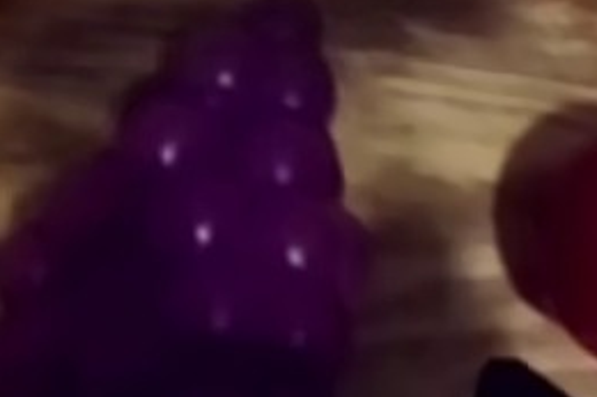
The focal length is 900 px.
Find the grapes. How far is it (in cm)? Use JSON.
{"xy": [184, 317], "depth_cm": 13.9}
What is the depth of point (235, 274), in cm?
14.0
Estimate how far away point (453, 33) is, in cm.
18.1
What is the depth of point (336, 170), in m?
0.15
